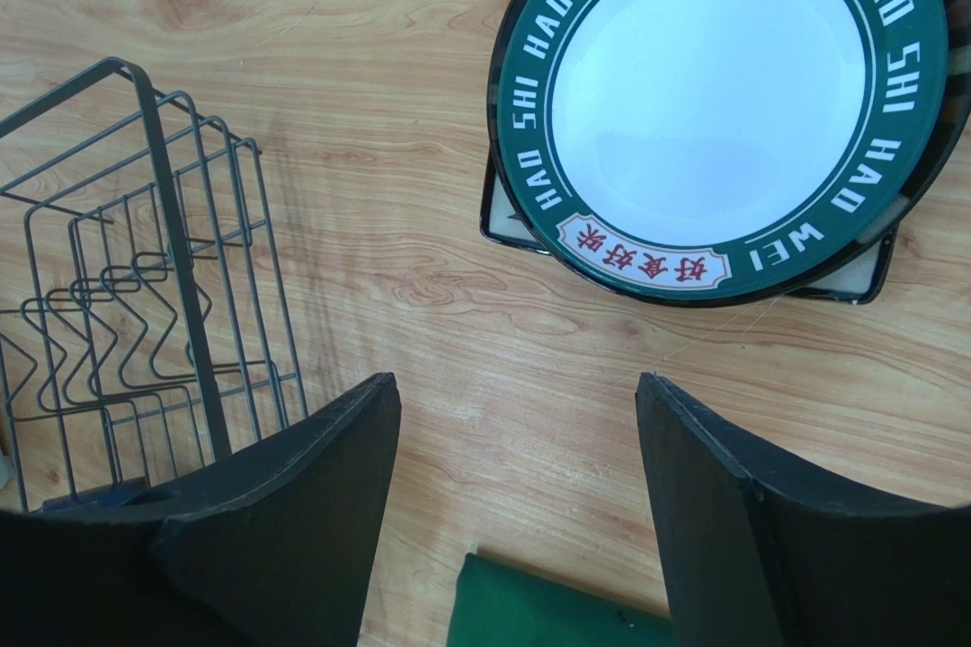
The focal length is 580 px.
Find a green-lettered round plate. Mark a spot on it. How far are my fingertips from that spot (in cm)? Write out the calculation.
Where the fingertips would meet: pixel (515, 388), depth: about 14.9 cm
Green-lettered round plate: pixel (710, 124), depth: about 28.9 cm
Ahead = object depth - fingertip depth = 28.9 - 14.9 = 14.0 cm
Right of the fingertips: about 9.7 cm
Down from the fingertips: about -11.6 cm
Total distance = sqrt(ahead^2 + right^2 + down^2) = sqrt(14.0^2 + 9.7^2 + (-11.6)^2) = 20.6 cm
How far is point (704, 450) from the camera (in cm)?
9.3
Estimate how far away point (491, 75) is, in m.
0.317
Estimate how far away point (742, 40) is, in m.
0.282
